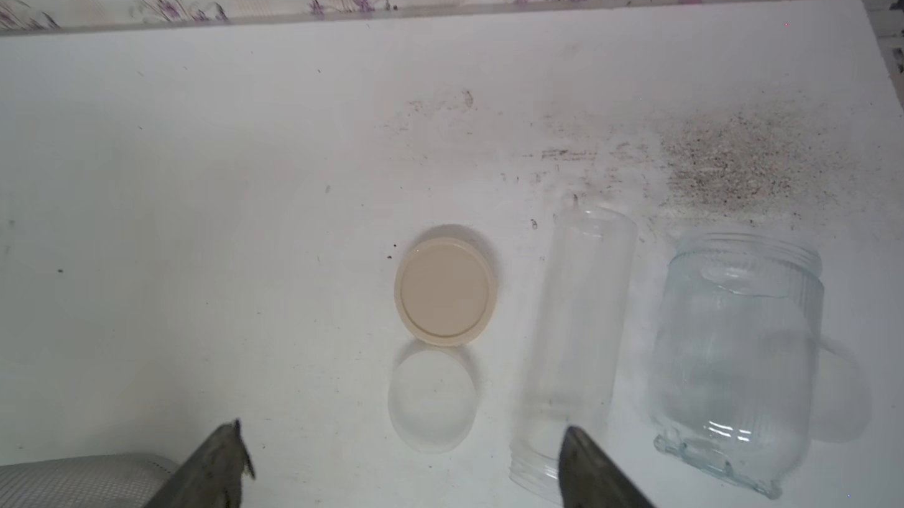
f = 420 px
Someone behind the camera is looking at the tan lid located at column 445, row 291. Which way should they turn their head to see the tall jar, left or right? right
To crop this photo so the tan lid located at column 445, row 291 is cut out but the tall jar stays in, which side should be trimmed: left or right? left
